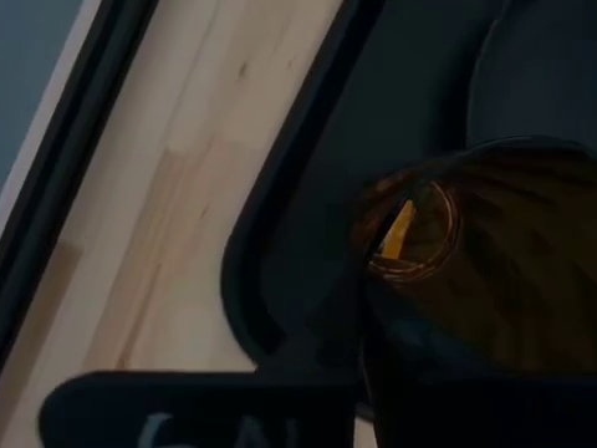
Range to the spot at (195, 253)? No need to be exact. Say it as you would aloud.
Twenty-five centimetres
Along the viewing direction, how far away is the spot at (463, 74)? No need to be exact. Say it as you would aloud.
Twenty-five centimetres
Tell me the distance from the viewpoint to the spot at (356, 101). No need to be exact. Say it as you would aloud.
Twenty-five centimetres
